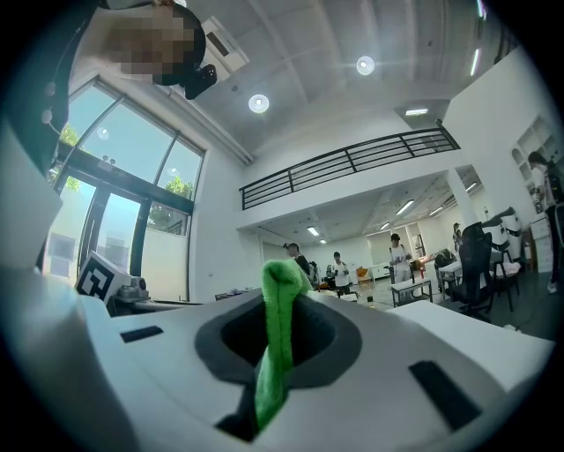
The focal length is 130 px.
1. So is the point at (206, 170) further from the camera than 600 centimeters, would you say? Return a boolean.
false
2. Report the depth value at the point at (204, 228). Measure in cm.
247.9 centimeters
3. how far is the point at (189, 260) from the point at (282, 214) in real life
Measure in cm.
213.3 centimeters
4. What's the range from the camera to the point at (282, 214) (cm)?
285.3 centimeters
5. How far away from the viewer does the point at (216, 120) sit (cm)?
297.9 centimeters
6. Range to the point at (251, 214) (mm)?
3240 millimeters
